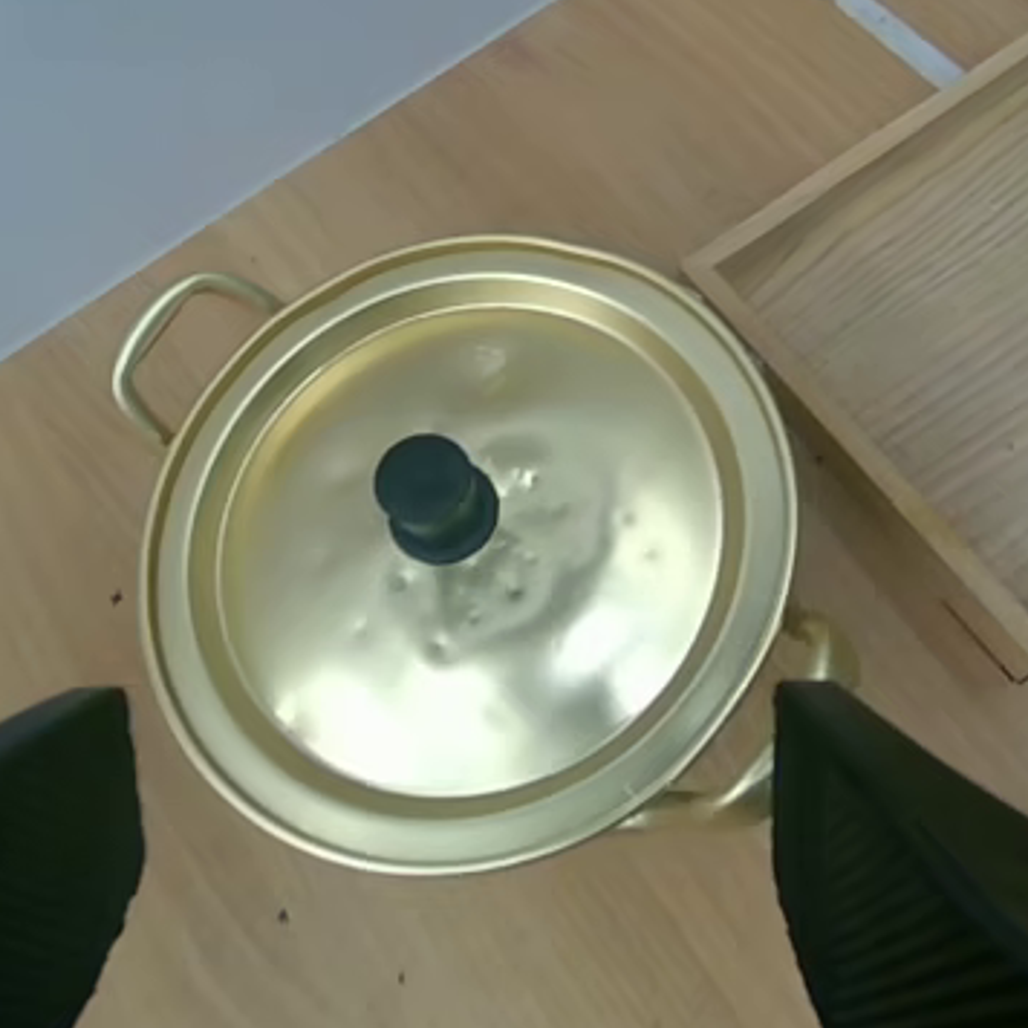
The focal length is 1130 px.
(1) What's the minimum gripper opening that fits around the lid? Use a full sentence.
Solution: The true width of the lid is 167 mm.
